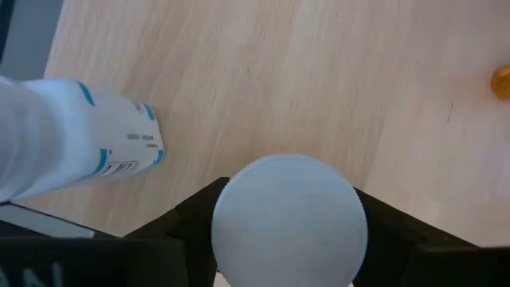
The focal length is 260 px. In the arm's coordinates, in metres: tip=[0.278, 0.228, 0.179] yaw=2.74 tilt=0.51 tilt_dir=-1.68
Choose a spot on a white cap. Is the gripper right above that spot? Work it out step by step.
White cap: at (288, 219)
Spot straight below the gripper: (281, 190)
Offset right in the picture ~ 0.005 m
Offset up in the picture ~ -0.008 m
Picture right, in the arm's axes = (cos(yaw), sin(yaw)) = (cos(2.74), sin(2.74)) = (-0.920, 0.391)
Picture up, in the arm's axes = (-sin(yaw), cos(yaw)) = (-0.391, -0.920)
Move = offset right * picture right + offset up * picture up = 0.005 * (-0.920, 0.391) + (-0.008) * (-0.391, -0.920) = (-0.001, 0.009) m
Goal = tip + move = (0.278, 0.228) + (-0.001, 0.009) = (0.277, 0.237) m
Distance to move = sqrt((-0.001)**2 + 0.009**2) = 0.009 m
Lined up (within 0.02 m)? 0.009 < 0.02, so yes
